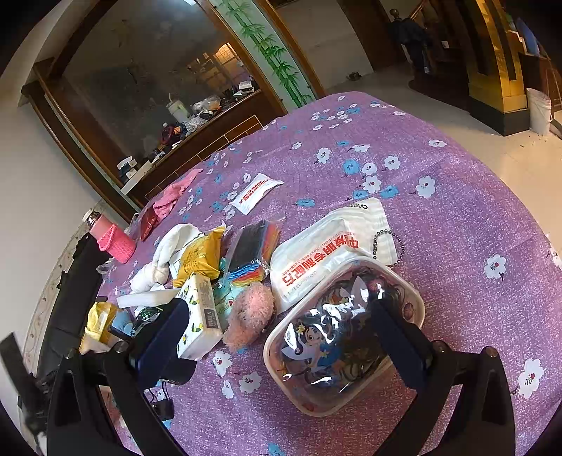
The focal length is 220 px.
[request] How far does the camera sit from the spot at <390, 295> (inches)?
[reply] 4.3 in
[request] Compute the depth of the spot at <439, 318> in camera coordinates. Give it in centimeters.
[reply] 10.4 cm
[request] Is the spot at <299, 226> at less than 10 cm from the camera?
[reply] no
